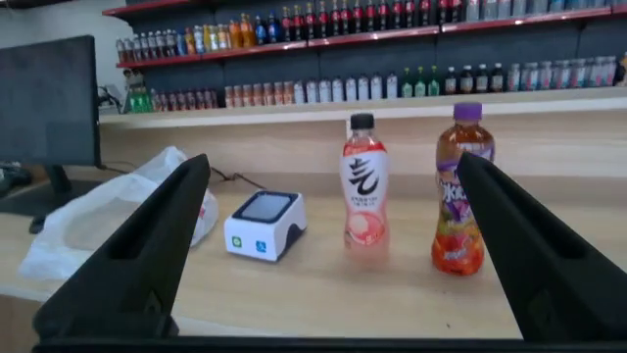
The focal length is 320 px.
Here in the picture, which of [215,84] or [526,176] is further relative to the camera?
[215,84]

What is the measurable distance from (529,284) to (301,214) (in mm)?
450

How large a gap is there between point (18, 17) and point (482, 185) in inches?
146.21

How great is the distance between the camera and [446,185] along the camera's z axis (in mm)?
360

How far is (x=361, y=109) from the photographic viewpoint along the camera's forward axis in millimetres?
626

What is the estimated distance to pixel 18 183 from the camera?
3.009ft

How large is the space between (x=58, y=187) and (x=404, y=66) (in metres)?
1.917

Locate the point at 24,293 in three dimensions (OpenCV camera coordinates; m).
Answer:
(-0.434, 0.176, 0.480)

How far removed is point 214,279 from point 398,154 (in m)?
0.467

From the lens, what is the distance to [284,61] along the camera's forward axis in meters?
2.246

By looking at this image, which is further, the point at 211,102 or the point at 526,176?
the point at 211,102

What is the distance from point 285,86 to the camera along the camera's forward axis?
2165 mm

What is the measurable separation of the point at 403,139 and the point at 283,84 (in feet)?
5.318

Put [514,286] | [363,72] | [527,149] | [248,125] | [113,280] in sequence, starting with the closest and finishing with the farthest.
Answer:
[113,280] < [514,286] < [527,149] < [248,125] < [363,72]

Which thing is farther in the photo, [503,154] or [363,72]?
[363,72]

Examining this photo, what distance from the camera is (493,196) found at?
98 mm

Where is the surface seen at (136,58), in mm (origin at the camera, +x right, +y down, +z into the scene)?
(-1221, -829, 2214)

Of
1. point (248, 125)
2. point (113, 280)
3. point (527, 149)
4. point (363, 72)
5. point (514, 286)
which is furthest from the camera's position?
point (363, 72)

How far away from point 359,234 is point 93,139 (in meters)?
0.606

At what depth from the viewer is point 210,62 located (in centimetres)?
231.5

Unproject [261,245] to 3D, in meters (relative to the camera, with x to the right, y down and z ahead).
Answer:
(-0.073, 0.100, 0.463)

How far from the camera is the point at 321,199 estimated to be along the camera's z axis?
65.1 centimetres

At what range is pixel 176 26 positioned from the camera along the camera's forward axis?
231.2 cm
